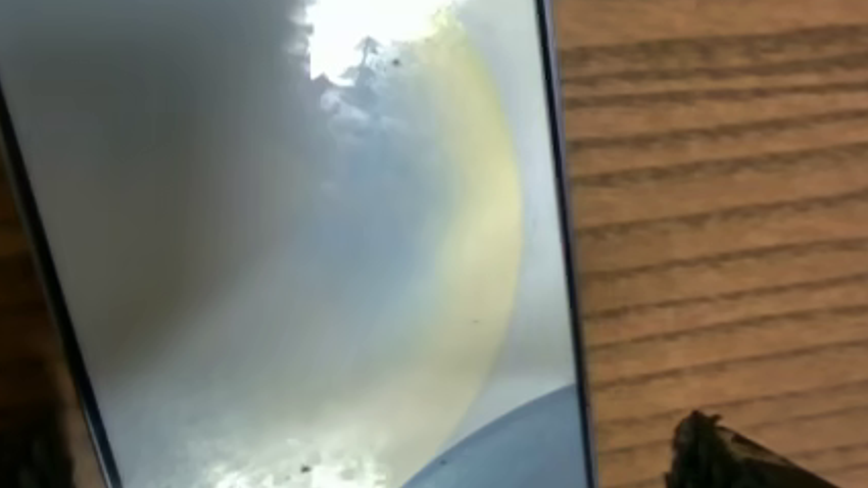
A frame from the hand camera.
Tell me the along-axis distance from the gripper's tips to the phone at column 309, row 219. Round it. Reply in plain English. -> The phone at column 309, row 219 is 2 centimeters ahead.
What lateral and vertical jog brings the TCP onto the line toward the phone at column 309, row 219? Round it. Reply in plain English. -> I'd say 1 centimeter left and 3 centimeters up.
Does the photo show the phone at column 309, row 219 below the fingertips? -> No.
